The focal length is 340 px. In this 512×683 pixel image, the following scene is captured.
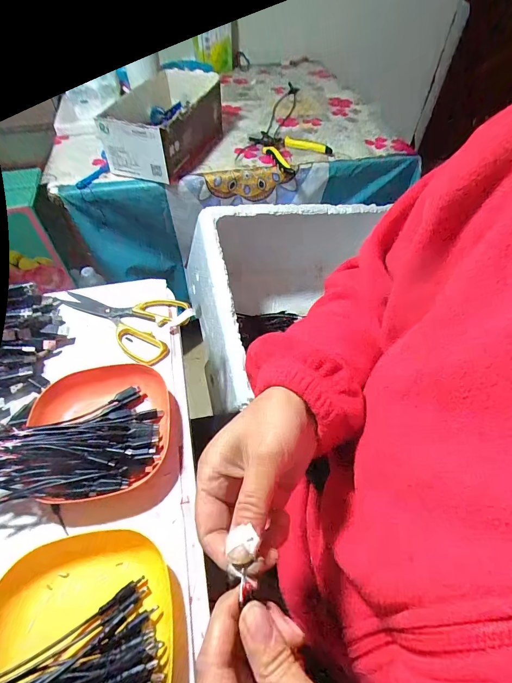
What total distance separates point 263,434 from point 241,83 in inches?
36.97

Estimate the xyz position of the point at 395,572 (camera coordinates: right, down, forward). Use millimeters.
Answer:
(80, 133, 197)

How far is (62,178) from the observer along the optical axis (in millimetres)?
613

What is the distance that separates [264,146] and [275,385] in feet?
1.962

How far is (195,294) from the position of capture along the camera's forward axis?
67.4 centimetres

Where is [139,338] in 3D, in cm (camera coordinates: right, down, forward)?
(-14.9, -0.4, 43.8)

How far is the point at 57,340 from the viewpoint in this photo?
423 millimetres

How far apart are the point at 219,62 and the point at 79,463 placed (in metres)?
0.930

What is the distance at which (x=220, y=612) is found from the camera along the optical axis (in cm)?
17.7

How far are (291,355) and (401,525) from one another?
0.429 ft

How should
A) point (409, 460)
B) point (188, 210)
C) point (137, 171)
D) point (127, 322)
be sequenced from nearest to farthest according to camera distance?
1. point (409, 460)
2. point (127, 322)
3. point (137, 171)
4. point (188, 210)

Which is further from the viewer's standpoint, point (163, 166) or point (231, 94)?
point (231, 94)

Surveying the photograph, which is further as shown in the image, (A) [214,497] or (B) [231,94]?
(B) [231,94]

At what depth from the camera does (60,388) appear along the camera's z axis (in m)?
0.367

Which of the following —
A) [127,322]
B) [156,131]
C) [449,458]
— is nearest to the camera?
[449,458]

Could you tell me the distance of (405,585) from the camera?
18.9 centimetres

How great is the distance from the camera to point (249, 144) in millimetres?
693

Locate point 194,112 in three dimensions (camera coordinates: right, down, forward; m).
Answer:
(-0.106, -0.392, 0.588)

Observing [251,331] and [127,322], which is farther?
[251,331]

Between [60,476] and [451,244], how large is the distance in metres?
0.370

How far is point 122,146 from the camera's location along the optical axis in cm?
57.0

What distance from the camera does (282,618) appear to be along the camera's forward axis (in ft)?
0.626

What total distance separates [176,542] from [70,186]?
585mm
